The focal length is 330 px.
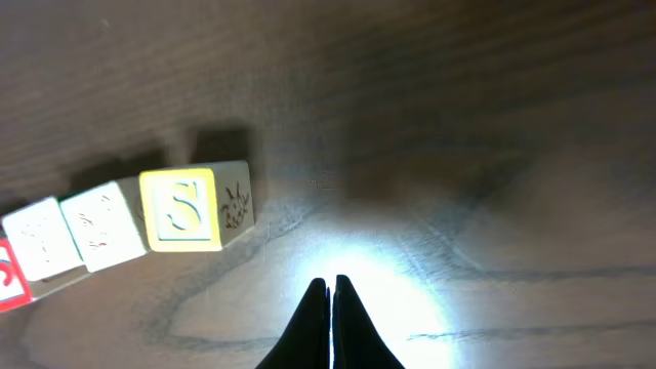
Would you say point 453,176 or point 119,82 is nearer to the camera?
point 453,176

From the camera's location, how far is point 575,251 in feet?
0.41

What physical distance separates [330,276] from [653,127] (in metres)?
0.13

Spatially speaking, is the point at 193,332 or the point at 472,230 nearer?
the point at 472,230

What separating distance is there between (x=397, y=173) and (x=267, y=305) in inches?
3.29

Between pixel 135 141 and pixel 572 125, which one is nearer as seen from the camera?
pixel 572 125

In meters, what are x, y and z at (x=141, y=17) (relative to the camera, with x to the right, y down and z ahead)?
(-0.080, -0.072, 0.144)

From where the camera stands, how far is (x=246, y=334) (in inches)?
6.13

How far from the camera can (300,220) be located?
143 millimetres

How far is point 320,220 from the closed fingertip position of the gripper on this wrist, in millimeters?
50

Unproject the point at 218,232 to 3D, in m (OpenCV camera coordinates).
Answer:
(-0.038, 0.017, 0.118)

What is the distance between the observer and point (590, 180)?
0.12m

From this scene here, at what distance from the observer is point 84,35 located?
15.0 centimetres

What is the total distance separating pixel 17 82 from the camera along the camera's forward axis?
0.526 ft

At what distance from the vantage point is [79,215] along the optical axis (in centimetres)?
12.9

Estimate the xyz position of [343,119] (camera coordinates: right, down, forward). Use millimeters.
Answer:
(8, -26, 134)

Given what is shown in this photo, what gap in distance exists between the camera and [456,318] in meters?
0.14

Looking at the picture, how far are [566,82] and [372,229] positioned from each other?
8.9cm

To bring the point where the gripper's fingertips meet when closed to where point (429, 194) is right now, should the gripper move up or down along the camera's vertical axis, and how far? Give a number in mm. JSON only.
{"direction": "up", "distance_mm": 30}

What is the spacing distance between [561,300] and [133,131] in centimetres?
19.4

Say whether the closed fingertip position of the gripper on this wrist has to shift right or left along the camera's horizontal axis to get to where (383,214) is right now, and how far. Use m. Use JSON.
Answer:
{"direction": "right", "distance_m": 0.024}

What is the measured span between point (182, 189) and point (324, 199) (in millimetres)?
55

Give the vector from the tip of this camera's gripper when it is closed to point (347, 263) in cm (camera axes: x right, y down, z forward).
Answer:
(1.0, -0.1, 4.7)

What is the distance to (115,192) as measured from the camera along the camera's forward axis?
125 mm

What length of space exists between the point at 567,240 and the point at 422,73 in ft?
0.27
